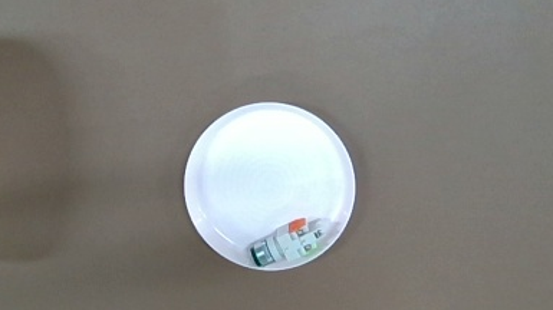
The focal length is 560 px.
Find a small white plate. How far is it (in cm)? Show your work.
Position in the image: (267, 165)
Opposite edges: (210, 245), (328, 127)
Size in pixels = sqrt((328 - 210)**2 + (245 - 127)**2) = 167 px
True size ~ 18.3 cm
Depth = focal length * true size / size in pixels = 560 * 18.3 / 167 = 61.4 cm
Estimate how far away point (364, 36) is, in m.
0.587
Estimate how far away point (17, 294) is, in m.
0.654
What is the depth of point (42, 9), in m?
0.605
